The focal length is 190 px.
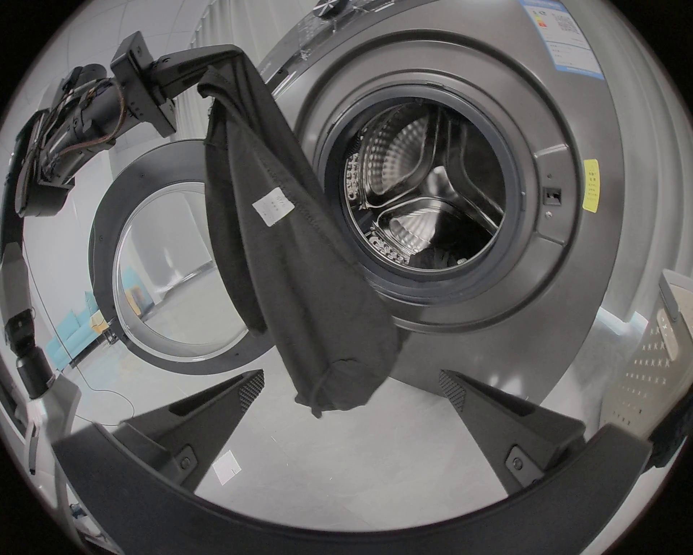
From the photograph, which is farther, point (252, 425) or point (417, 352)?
point (252, 425)

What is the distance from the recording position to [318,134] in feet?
0.886

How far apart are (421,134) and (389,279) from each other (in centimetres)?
40.2

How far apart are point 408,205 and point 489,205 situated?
0.744 feet

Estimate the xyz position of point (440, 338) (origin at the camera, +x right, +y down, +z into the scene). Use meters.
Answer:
(0.171, 0.113, 0.313)

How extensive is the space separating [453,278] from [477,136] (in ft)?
1.218

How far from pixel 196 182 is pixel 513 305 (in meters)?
0.517

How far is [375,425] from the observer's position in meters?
0.387

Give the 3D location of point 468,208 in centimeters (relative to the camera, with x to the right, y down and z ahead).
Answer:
(31.4, -17.7, 41.8)

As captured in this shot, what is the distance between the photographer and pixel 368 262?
38.5 cm

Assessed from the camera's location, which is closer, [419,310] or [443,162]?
[419,310]

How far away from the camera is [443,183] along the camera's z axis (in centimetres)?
42.3

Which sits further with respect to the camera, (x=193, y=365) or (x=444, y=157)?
(x=444, y=157)

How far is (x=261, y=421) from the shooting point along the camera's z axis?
0.447 m

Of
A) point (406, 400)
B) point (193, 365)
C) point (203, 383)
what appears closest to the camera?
point (193, 365)

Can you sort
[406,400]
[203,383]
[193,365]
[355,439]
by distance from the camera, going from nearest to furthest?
1. [193,365]
2. [355,439]
3. [406,400]
4. [203,383]

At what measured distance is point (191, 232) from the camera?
0.248m

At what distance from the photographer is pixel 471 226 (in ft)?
1.449

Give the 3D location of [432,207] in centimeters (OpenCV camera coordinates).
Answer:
(24.1, -19.5, 48.5)

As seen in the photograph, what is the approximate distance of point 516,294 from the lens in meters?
0.197

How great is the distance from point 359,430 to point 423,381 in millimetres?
202

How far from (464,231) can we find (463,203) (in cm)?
8.2

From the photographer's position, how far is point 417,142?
42.1 centimetres
